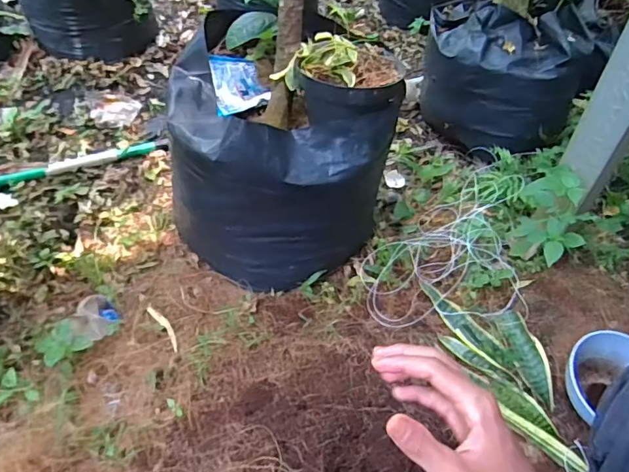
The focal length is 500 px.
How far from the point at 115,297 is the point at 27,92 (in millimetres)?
625

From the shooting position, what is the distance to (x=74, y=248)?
86.5cm

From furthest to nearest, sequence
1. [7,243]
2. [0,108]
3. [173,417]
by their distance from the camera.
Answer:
[0,108], [7,243], [173,417]

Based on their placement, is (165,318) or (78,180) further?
(78,180)

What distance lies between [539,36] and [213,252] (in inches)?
29.51

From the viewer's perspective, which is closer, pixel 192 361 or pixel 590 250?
pixel 192 361

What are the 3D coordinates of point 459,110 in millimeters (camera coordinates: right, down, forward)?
(305, -263, 1009)

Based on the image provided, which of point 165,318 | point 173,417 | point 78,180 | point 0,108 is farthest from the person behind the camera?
point 0,108

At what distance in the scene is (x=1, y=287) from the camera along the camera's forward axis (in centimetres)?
81.4

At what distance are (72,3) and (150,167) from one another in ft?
1.42

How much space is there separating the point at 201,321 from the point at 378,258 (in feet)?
1.00

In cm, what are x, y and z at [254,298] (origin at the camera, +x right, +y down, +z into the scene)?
(-9.4, 9.8, 80.7)

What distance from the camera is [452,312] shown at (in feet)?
2.58

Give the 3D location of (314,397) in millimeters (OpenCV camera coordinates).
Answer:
(1, 226, 710)

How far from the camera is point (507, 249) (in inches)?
34.77

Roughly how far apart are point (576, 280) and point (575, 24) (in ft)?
1.95

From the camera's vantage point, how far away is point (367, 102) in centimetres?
61.4

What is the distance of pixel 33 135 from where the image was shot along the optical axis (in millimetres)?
1036

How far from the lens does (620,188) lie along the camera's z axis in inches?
40.18

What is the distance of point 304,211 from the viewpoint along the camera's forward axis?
691 mm

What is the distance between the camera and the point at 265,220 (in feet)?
2.34

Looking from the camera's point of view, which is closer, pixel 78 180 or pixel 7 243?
pixel 7 243

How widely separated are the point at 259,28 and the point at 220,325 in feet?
1.44
